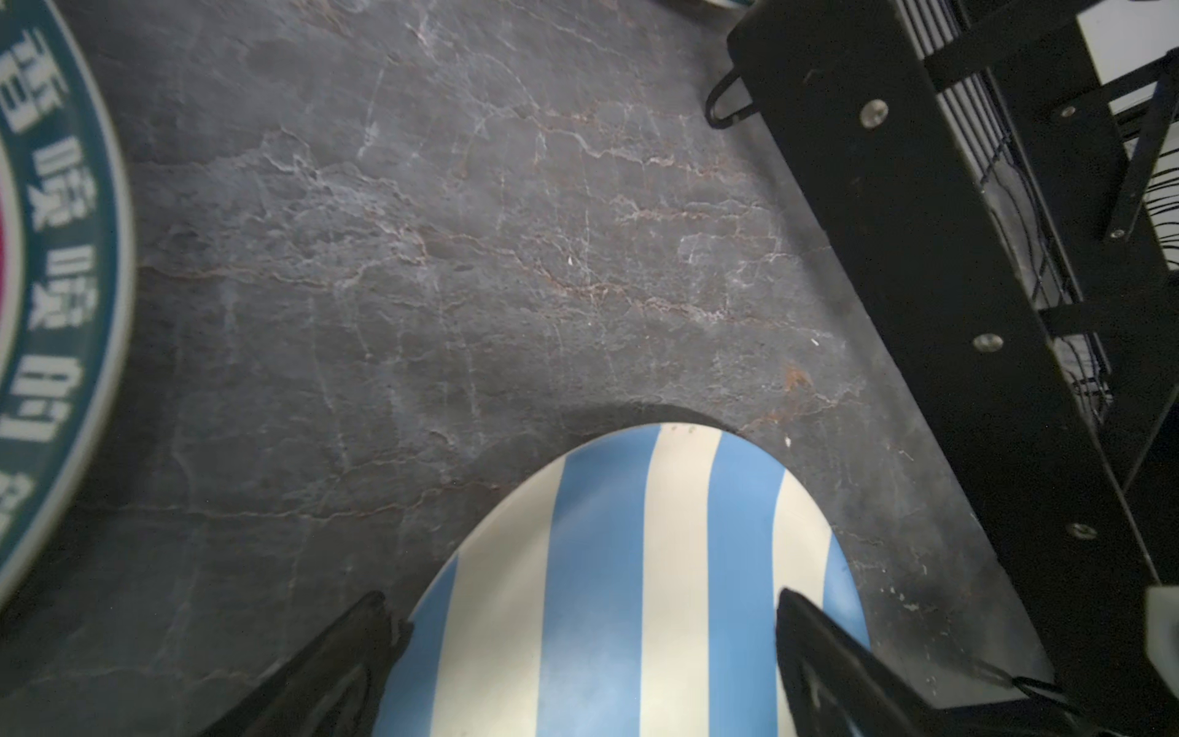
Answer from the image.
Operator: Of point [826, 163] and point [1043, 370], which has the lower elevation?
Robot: point [826, 163]
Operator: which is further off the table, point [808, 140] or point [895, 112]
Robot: point [895, 112]
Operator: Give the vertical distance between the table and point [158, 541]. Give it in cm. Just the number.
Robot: 0.0
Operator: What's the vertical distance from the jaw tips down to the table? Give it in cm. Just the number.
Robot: 3.5
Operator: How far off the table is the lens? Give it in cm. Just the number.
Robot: 12.5
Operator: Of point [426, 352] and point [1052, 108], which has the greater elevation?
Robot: point [1052, 108]
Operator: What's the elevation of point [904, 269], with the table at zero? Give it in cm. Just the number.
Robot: 4.4
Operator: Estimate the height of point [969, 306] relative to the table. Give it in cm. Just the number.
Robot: 5.7
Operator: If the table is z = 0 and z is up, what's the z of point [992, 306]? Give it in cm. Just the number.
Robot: 6.3
